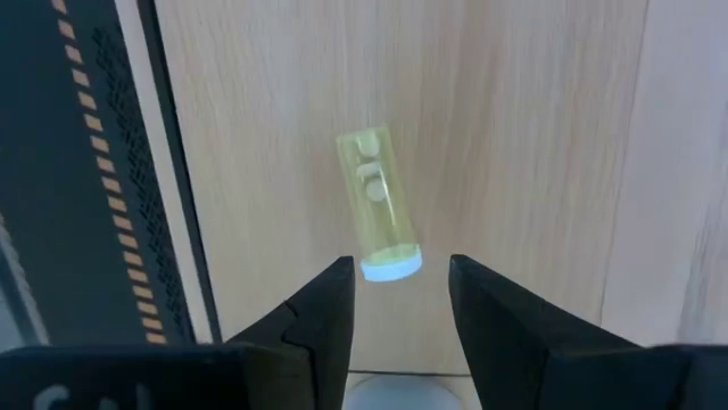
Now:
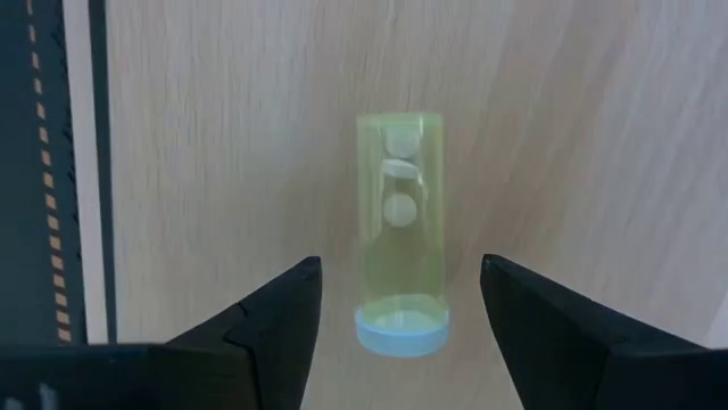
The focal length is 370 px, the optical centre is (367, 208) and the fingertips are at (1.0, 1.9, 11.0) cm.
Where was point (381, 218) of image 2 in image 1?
[365, 199]
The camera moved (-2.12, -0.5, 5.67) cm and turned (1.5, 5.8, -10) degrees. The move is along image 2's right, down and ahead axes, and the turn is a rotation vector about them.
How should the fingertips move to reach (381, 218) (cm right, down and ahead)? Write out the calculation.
In image 1: (365, 199)
Lens distortion: small
Without the rotation = (365, 199) rotated by (-1.5, -5.8, 10) degrees = (328, 205)
Shift in x = 328 − 381 = -53 px
Pixels from centre = 328 − 367 = -39 px
Depth = (focal length × move right − pixels from centre × move ahead) ÷ shift = (370 × (-2.12) − (-39) × 5.67) ÷ (-53) = (-784.4 − (-221.13)) ÷ (-53) = -563.27 ÷ (-53) = 10.6 cm
Right of the camera = (x − centre x) × depth ÷ focal length = (381 − 367) × 10.6 ÷ 370 = 0.4 cm
Down from the camera = (y − centre y) × depth ÷ focal length = (218 − 208) × 10.6 ÷ 370 = 0.3 cm
From the fingertips = (right, down, depth) − fingertips = (0.4, 0.3, 10.6) − (1.0, 1.9, 11.0) = (-0.6, -1.6, -0.4) cm
Between the fingers? maybe
